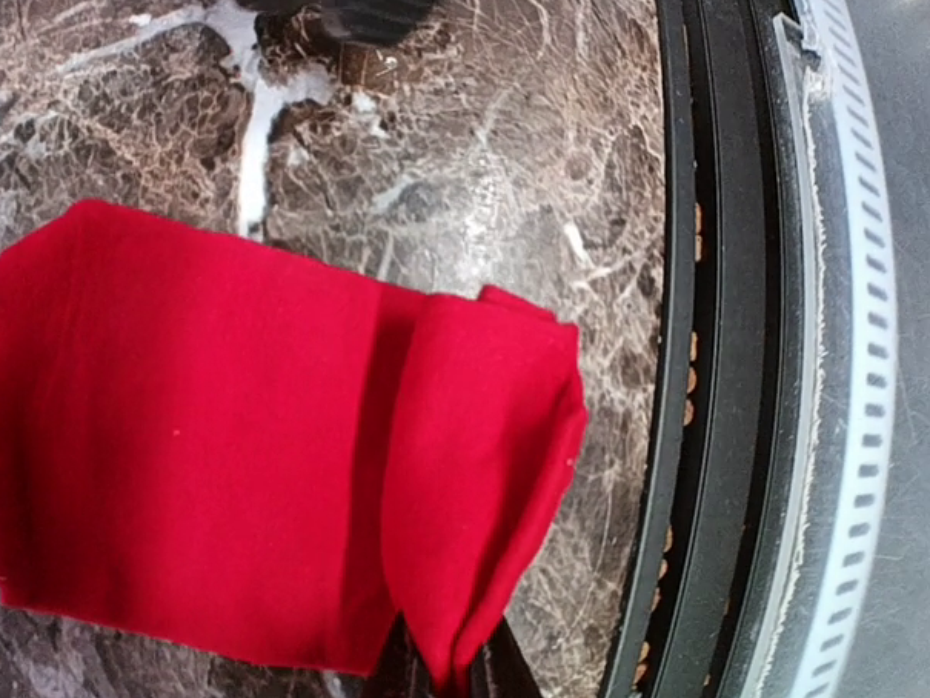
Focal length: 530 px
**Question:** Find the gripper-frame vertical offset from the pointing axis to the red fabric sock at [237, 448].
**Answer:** Shift 3.1 cm up.

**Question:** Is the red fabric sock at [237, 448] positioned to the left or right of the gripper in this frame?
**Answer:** My answer: left.

